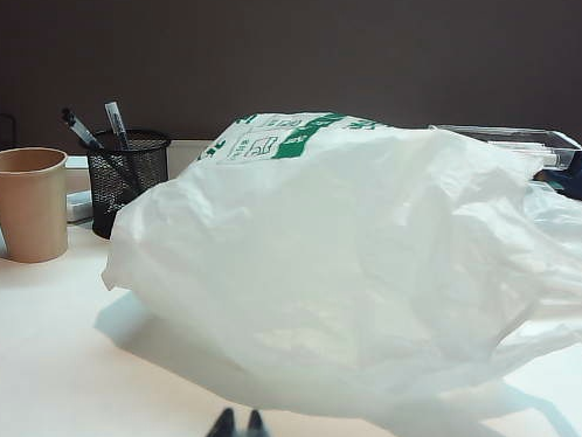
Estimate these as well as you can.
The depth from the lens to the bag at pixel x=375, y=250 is twelve inches.
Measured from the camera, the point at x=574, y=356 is sixteen inches away.
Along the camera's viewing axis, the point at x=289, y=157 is thirteen inches out.
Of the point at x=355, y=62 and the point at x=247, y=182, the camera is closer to the point at x=247, y=182.
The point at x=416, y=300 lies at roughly twelve inches from the camera.
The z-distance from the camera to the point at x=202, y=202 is fourteen inches.
